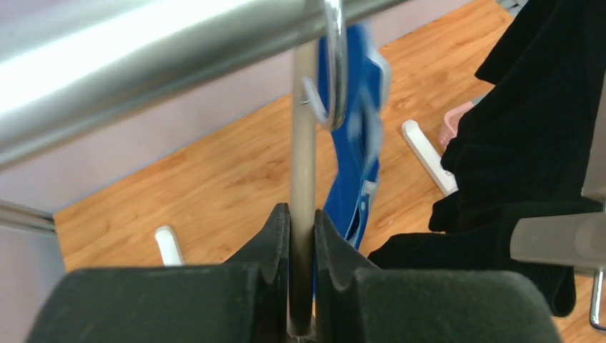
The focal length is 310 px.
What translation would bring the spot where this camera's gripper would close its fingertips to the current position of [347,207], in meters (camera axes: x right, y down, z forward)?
(0.023, 0.001, 0.030)

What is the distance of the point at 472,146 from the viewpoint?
0.304 meters

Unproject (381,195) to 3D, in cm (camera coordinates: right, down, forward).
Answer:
(13.9, 3.9, 58.8)

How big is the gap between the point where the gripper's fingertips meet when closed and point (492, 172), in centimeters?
21.7

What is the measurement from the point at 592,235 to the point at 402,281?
15.0 centimetres

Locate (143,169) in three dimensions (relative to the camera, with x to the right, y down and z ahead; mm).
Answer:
(-344, -10, 642)

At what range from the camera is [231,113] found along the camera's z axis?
64.4 cm

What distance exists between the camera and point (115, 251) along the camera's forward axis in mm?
586

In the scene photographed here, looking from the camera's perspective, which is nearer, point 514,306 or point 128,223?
point 514,306

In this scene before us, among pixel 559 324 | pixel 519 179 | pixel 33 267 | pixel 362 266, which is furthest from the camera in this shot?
pixel 33 267

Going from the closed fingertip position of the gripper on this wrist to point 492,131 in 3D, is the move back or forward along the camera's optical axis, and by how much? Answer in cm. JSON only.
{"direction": "forward", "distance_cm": 13.6}

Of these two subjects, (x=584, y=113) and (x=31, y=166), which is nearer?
(x=584, y=113)

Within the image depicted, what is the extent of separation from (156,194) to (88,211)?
142 millimetres

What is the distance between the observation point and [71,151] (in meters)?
0.516

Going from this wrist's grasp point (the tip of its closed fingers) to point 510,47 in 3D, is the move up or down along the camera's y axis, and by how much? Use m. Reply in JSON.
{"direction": "up", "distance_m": 0.134}

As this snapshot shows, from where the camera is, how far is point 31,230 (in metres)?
0.587

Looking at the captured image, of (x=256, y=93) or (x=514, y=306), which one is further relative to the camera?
(x=256, y=93)

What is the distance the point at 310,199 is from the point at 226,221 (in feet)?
1.654

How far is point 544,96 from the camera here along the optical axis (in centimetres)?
24.7

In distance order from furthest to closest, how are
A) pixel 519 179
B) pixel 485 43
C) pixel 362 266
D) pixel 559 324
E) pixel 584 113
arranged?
1. pixel 485 43
2. pixel 559 324
3. pixel 519 179
4. pixel 584 113
5. pixel 362 266

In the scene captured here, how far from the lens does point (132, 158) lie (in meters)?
0.605

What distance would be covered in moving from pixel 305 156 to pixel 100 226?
0.646m

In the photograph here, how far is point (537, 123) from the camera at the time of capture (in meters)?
0.251

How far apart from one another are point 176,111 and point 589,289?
77.2 centimetres

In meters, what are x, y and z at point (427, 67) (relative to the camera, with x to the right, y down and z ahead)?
(0.265, -0.238, 0.681)

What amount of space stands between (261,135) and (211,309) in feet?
2.075

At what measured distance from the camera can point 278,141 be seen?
0.643 metres
